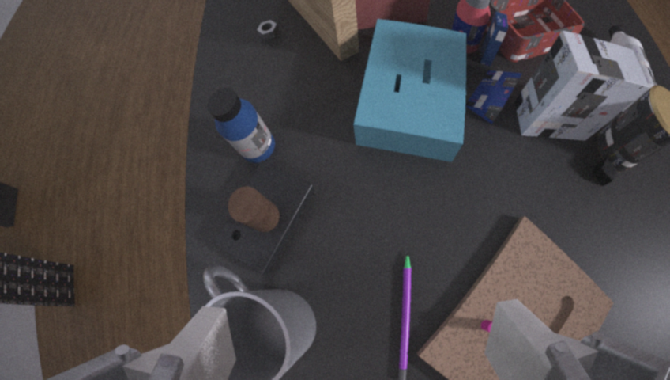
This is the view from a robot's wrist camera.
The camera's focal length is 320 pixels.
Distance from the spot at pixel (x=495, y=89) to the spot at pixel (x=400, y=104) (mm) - 137 millimeters
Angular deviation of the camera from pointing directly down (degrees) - 17°
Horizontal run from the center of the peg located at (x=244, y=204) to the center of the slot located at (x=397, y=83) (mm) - 194 millimeters
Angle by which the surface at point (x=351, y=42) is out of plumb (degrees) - 0°
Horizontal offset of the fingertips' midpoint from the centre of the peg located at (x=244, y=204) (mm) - 136 millimeters
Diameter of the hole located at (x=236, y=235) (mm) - 11 millimeters
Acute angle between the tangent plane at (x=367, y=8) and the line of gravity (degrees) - 0°
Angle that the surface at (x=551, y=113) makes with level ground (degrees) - 90°
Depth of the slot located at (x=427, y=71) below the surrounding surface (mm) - 8 millimeters
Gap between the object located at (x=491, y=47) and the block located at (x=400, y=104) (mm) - 31 millimeters
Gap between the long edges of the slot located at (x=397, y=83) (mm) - 6 millimeters
